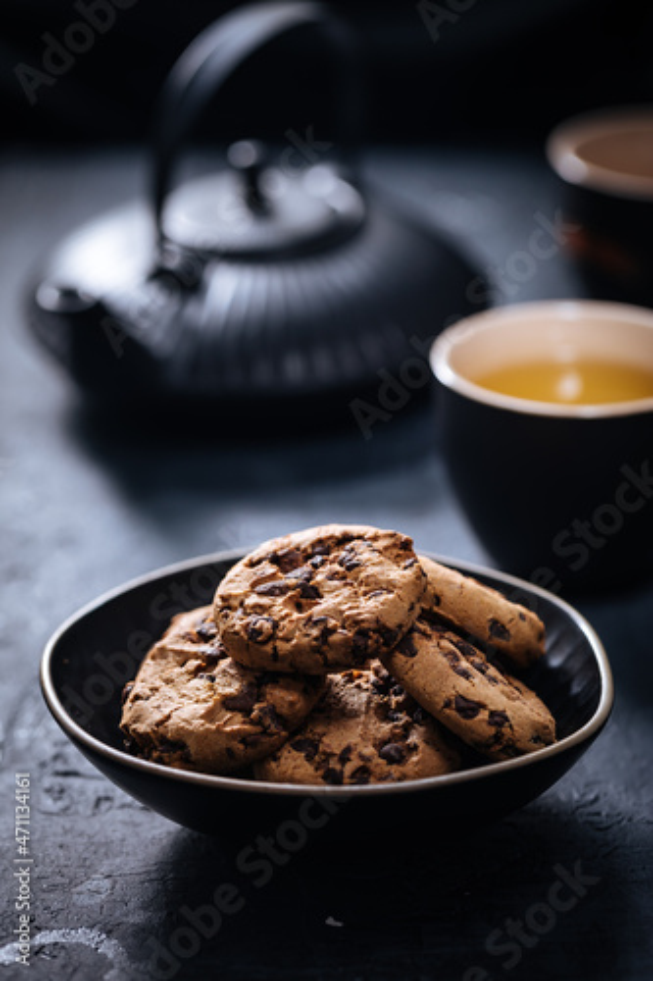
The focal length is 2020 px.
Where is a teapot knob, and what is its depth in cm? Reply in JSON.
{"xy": [251, 171], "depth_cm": 82.9}
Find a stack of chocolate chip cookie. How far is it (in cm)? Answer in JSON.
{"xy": [342, 668], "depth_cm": 52.5}
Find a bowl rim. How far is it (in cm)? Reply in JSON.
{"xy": [318, 789], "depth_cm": 50.5}
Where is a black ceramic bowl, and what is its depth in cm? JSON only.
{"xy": [301, 809], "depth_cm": 51.1}
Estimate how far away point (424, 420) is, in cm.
84.4
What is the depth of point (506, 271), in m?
0.995
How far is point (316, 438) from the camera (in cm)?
82.5
